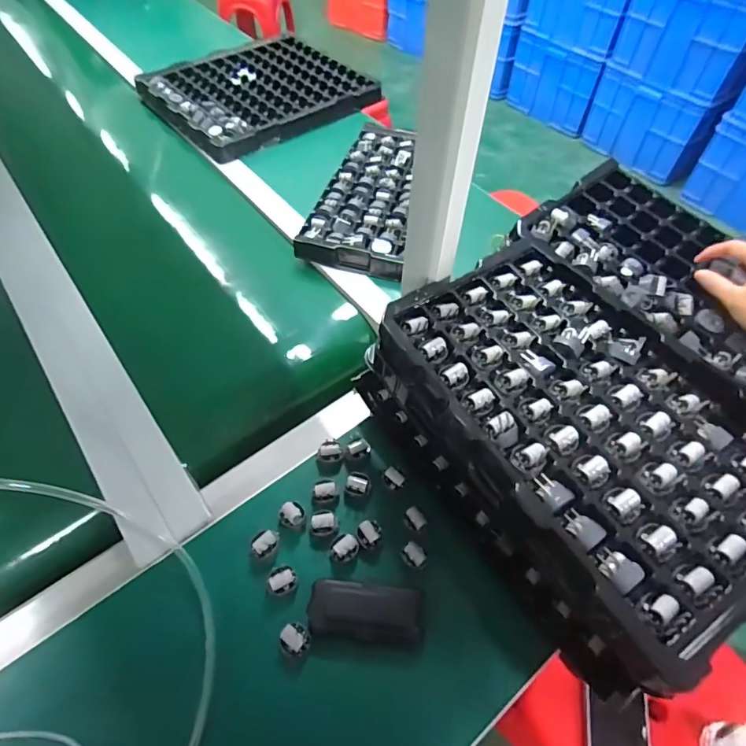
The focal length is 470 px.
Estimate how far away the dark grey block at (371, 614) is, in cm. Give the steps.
Endpoints: (307, 605), (421, 620)
True size ~ 10.6 cm
Size in the image = sqrt((421 - 307)**2 + (620 - 605)**2) = 115 px
Distance from the camera = focal length * true size / size in the image = 470 * 10.6 / 115 = 43.3 cm
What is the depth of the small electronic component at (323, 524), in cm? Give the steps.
Endpoints: (309, 524), (337, 524)
True size ~ 2.8 cm
Size in the image = 337 - 309 = 28 px
Distance from the camera = focal length * true size / size in the image = 470 * 2.8 / 28 = 47.0 cm
